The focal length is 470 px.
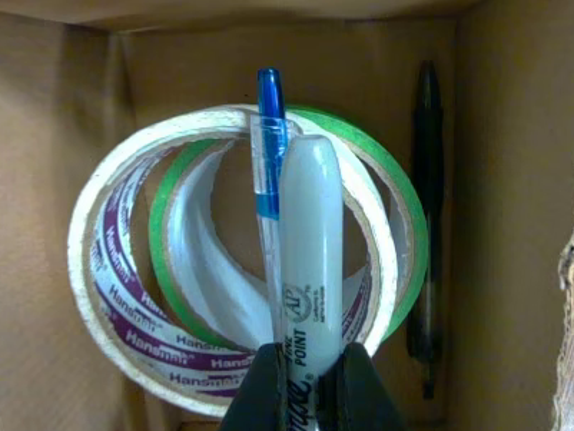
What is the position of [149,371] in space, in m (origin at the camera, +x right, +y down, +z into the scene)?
(-0.040, 0.046, 0.141)

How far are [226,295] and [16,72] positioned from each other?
3.80 inches

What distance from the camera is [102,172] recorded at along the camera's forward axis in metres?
0.122

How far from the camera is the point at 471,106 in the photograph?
15.3 cm

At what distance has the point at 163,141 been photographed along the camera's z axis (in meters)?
0.117

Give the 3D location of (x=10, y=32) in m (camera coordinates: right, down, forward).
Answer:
(-0.074, -0.049, 0.128)

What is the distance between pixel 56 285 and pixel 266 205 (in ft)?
0.267

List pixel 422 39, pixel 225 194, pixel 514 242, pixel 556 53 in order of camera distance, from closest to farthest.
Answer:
1. pixel 556 53
2. pixel 514 242
3. pixel 422 39
4. pixel 225 194

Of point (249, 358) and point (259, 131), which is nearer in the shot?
point (259, 131)

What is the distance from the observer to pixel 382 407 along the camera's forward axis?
0.216 feet

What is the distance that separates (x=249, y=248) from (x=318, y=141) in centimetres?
12.4

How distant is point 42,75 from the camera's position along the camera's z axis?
142 millimetres

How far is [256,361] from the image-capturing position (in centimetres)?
8.5

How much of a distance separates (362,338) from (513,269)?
0.045 meters

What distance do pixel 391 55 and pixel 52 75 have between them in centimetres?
11.6

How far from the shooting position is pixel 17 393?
0.439 ft

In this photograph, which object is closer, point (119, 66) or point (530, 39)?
point (530, 39)

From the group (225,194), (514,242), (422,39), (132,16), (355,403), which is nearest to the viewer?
(355,403)

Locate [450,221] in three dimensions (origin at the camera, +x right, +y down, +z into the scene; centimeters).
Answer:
(6.8, 0.2, 18.8)

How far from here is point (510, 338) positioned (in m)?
0.126

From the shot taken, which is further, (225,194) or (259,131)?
(225,194)

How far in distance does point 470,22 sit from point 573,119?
8.0cm

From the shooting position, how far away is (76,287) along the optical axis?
0.431 ft
